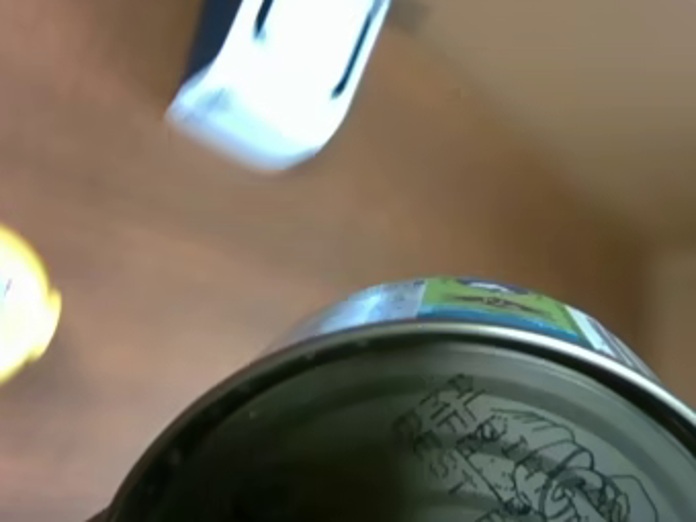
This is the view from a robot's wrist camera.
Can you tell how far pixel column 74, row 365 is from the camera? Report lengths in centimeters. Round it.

36 centimeters

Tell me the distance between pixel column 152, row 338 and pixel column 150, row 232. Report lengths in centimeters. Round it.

6 centimeters

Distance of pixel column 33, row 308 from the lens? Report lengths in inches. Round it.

14 inches

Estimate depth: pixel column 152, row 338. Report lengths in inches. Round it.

15 inches

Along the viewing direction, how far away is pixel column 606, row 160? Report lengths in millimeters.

740 millimeters

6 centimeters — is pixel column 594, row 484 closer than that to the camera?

No

